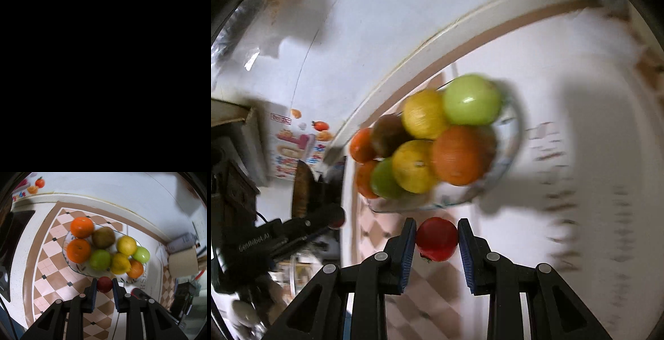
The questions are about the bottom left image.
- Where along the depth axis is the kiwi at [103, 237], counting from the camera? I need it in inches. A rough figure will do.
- Roughly 8 inches from the viewpoint.
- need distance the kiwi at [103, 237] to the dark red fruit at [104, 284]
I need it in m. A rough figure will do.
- roughly 0.13 meters
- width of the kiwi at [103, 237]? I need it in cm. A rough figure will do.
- About 7 centimeters across.
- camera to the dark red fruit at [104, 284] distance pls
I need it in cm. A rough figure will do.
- Roughly 11 centimeters.
